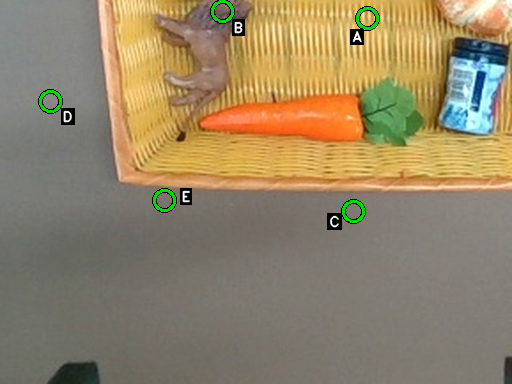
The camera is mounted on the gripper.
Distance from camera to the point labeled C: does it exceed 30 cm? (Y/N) Y
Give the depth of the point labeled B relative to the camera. Around 57.3 cm
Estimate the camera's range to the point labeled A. Around 58.4 cm
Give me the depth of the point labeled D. Around 63.9 cm
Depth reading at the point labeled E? Around 65.1 cm
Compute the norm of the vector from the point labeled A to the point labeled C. Around 17.6 cm
